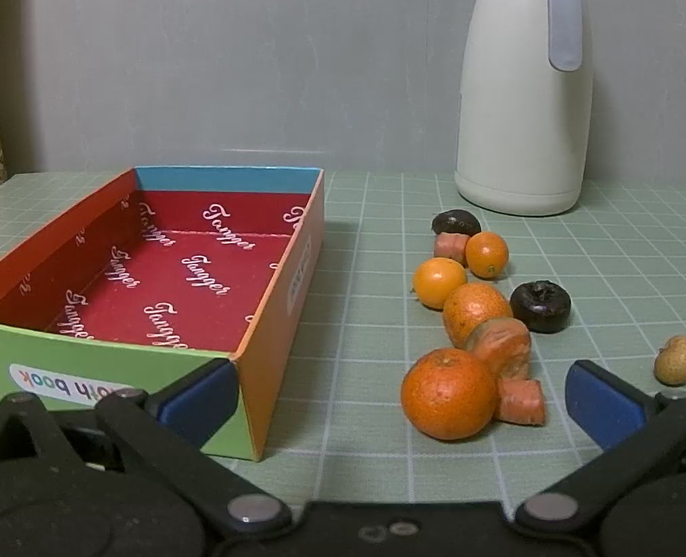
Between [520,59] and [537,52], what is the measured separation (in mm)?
16

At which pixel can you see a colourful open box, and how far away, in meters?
[100,348], 0.177 meters

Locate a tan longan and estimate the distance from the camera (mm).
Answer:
[676,359], 218 mm

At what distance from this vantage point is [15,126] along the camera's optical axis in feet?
2.072

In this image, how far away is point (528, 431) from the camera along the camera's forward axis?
0.214 m

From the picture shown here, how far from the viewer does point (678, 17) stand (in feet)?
1.486

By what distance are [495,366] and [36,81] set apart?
71.9cm

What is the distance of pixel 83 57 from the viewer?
0.575 metres

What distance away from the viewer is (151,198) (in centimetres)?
40.1

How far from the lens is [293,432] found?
0.727 ft

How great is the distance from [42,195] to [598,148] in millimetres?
677

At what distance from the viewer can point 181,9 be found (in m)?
0.536

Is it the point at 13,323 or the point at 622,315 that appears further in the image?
the point at 622,315

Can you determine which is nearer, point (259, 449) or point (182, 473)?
point (182, 473)

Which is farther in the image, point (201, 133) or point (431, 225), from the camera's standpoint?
point (201, 133)

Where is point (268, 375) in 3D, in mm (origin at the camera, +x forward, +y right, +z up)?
(217, -33, -43)

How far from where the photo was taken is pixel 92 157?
64.0 cm

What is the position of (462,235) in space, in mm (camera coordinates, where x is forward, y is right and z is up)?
(353, 85, 31)

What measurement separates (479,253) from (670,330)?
14.0cm

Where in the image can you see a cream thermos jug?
(524, 84)
